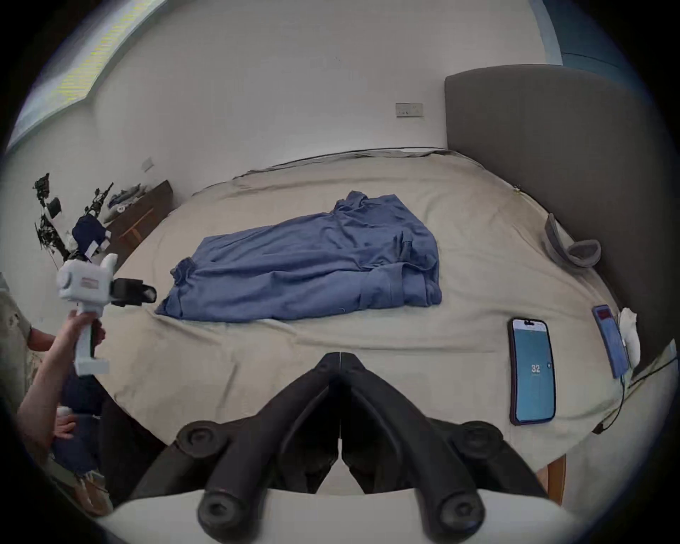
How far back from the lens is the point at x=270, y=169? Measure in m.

I'd say 1.150m.

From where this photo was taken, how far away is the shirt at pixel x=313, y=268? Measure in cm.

38.1cm.

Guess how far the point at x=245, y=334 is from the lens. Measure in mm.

It's about 306mm away.

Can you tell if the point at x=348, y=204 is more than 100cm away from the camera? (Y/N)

N.

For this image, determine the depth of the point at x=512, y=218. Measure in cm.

The camera is 41.2cm from the point at x=512, y=218.

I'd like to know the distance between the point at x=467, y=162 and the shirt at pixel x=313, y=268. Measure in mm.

Estimated: 983mm.

